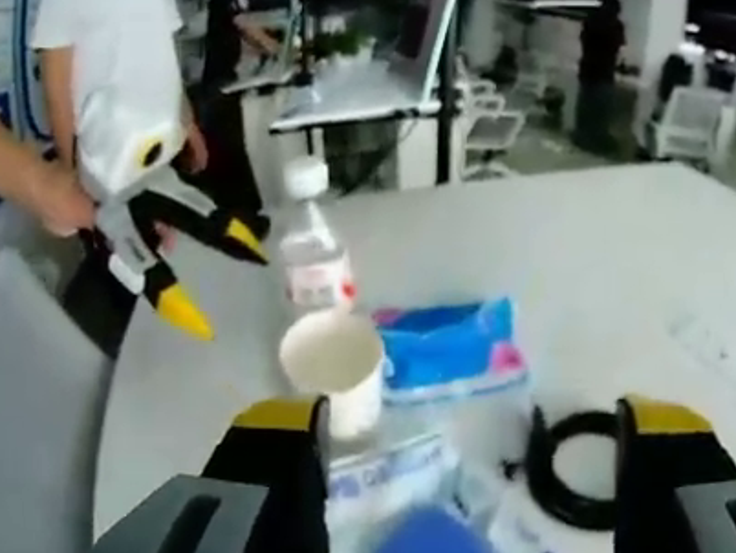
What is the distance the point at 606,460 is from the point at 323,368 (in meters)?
0.21

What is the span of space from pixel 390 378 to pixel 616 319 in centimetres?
23.8

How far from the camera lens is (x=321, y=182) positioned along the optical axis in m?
0.25

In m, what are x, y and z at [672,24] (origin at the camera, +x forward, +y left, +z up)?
(2.113, -2.611, 2.268)

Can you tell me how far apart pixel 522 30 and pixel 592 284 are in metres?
4.21

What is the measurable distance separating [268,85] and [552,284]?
162.4cm

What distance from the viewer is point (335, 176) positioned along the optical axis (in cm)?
230.8

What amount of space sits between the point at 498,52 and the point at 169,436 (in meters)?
4.42

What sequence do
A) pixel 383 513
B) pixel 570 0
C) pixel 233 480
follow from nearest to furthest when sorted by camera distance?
pixel 233 480 → pixel 383 513 → pixel 570 0

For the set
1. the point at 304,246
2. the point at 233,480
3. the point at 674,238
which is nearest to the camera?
the point at 233,480

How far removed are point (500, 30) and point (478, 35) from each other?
0.26 meters

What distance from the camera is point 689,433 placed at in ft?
0.20

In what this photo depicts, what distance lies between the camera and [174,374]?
33.5 cm

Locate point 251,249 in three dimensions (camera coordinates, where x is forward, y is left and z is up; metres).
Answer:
(0.337, 0.105, 0.021)

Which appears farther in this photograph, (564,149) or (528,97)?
(528,97)

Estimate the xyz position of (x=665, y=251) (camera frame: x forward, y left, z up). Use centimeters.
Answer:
(42.6, -41.0, 2.5)

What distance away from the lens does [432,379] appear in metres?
0.31

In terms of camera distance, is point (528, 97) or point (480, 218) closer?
point (480, 218)

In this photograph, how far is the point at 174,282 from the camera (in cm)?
26.3

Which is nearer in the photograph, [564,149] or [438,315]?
[438,315]

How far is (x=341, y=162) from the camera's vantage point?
2299 millimetres

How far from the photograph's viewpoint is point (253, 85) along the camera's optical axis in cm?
138.6

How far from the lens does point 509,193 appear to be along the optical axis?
61.4cm
